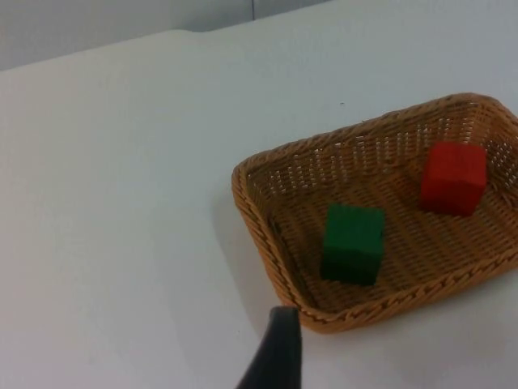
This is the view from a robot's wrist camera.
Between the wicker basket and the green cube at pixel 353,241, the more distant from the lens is the wicker basket.
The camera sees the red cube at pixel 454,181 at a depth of 45 cm.
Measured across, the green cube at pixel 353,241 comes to 5 cm.
